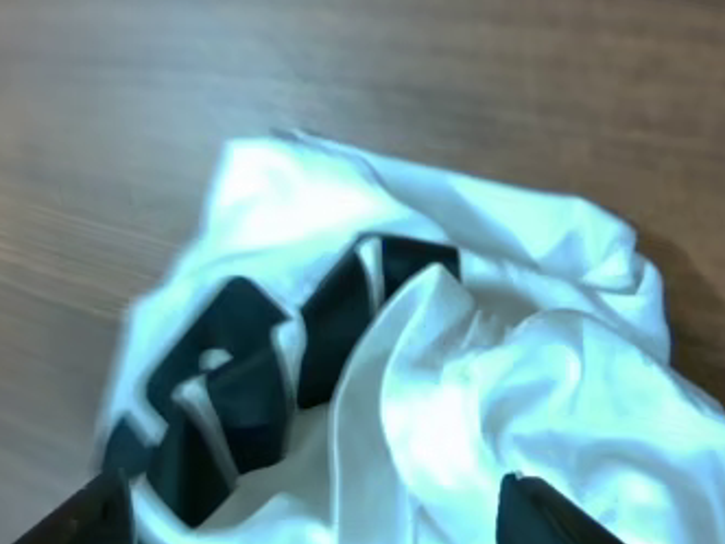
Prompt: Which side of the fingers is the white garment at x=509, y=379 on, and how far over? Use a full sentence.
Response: Lining my fingers up with the white garment takes a sideways move of 4.0 cm to the right.

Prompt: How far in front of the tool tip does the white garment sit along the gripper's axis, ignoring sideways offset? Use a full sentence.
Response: The forward distance from the fingertips along the gripper's axis to the white garment is 6.1 cm.

